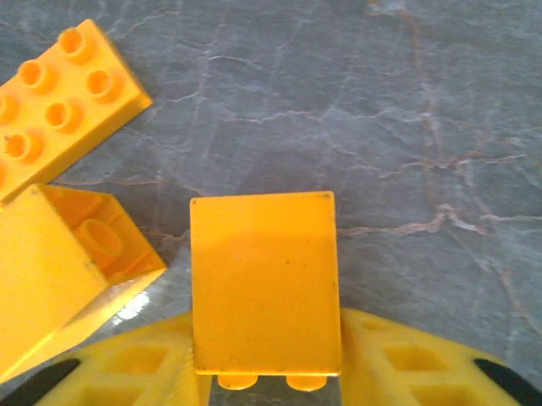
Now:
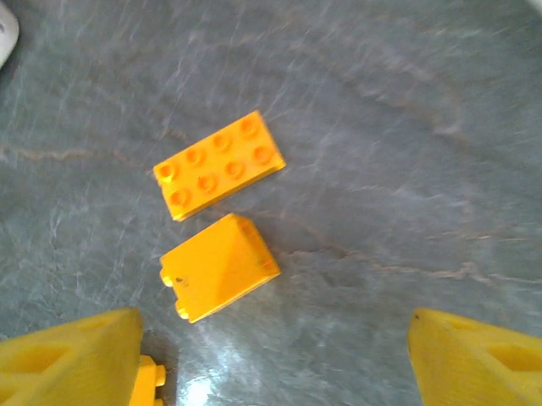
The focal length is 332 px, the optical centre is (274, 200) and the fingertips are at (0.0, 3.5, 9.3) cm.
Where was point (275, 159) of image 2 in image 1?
[128, 90]
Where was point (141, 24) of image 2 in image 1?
out of view
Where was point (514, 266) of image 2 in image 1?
[512, 198]
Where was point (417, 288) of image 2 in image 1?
[377, 257]
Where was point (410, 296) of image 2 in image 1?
[367, 270]
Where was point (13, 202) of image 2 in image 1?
out of view
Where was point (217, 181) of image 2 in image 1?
[39, 140]
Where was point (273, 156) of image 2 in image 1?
[123, 85]
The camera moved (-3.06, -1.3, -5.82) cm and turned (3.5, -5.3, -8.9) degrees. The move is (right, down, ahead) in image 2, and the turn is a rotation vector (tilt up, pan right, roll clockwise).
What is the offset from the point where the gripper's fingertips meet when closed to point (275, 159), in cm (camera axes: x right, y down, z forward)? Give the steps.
Match in image 1: (128, 90)
Lens distortion: small
With the camera's turn undone = (128, 90) rotated by (-3.5, 5.3, 8.9) degrees = (182, 97)
Parallax in x = 182 − 275 = -93 px
Pixels from centre = 182 − 274 = -92 px
Depth = (focal length × move right − pixels from centre × move ahead) / parallax = (332 × (-3.06) − (-92) × (-5.82)) / (-93) = (-1015.92 − 535.44) / (-93) = -1551.36 / (-93) = 16.7 cm
Right of the camera = (x − centre x) × depth / focal length = (275 − 274) × 16.7 / 332 = 0.1 cm
Down from the camera = (y − centre y) × depth / focal length = (159 − 200) × 16.7 / 332 = -2.1 cm
From the fingertips = (right, down, depth) − fingertips = (0.1, -2.1, 16.7) − (0.0, 3.5, 9.3) = (0.1, -5.6, 7.4) cm
Between the fingers? no
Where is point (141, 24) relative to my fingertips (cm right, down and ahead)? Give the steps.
Match in image 1: out of view, so can't triangulate
Depth by eye ≈ 20.5 cm
Right of the camera ≈ -8.3 cm
Down from the camera ≈ -11.0 cm
From the fingertips = (right, down, depth) − fingertips = (-8.3, -11.0, 20.5) − (0.0, 3.5, 9.3) = (-8.3, -14.5, 11.2) cm
Between the fingers? no
